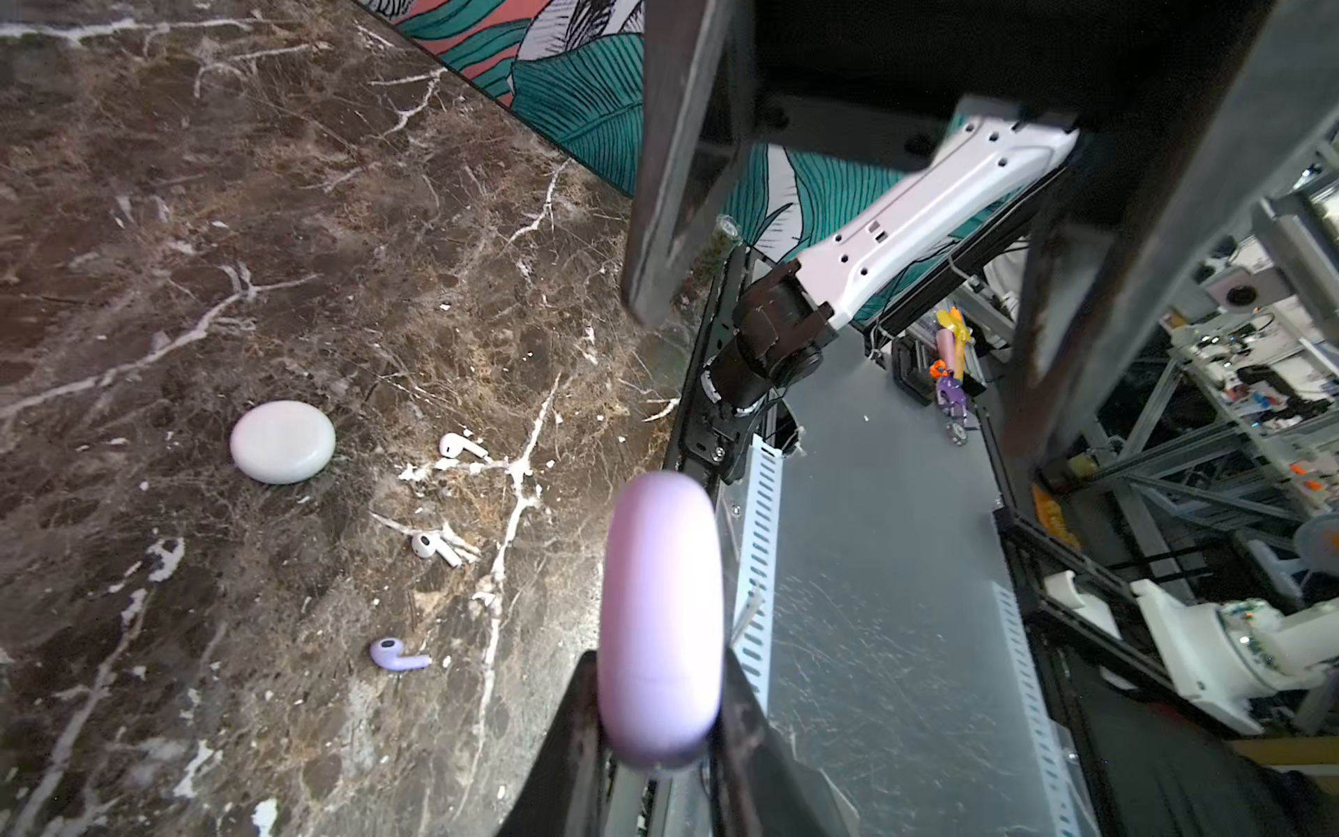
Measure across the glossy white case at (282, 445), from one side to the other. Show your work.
Physical size ≈ 4.9 cm
Opposite edges: (282, 400), (282, 485)
Apparent size = 485 − 400 = 85 px
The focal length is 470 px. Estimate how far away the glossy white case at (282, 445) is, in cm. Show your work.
Distance from the camera = focal length × physical size ÷ apparent size = 470 × 4.9 ÷ 85 = 27.1 cm
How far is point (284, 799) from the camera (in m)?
0.222
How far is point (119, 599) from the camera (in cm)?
22.8
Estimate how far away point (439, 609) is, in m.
0.291
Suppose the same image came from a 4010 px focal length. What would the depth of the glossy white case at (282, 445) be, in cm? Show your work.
Distance from the camera = focal length × physical size ÷ apparent size = 4010 × 4.9 ÷ 85 = 231.2 cm
